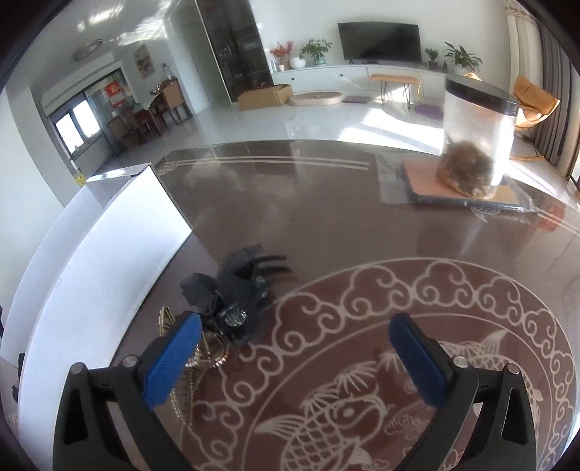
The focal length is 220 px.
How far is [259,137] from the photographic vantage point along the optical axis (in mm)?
1725

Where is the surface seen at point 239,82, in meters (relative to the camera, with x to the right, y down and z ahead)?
(-0.772, -2.334, 2.422)

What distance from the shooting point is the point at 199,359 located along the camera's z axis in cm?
15.1

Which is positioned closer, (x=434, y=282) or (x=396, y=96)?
(x=434, y=282)

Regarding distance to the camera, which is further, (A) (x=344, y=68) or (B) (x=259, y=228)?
(A) (x=344, y=68)

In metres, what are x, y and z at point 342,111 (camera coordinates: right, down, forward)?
(0.449, -1.300, 1.779)

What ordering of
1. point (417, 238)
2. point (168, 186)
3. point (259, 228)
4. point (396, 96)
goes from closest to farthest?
point (417, 238) < point (259, 228) < point (168, 186) < point (396, 96)

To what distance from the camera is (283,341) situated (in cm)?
15.4

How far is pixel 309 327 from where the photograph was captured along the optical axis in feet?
0.515

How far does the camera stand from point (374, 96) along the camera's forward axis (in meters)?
1.897

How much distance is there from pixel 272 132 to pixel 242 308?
1901 mm

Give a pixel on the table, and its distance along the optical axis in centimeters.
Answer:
[363, 224], 20.6 centimeters

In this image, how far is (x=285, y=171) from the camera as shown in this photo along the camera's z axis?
0.294 metres

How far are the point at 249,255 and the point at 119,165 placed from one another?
4322 mm

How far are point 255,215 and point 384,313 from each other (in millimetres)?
171

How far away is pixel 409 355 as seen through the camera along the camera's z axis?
0.271 feet

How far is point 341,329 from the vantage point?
15.0 cm

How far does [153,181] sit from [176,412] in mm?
224
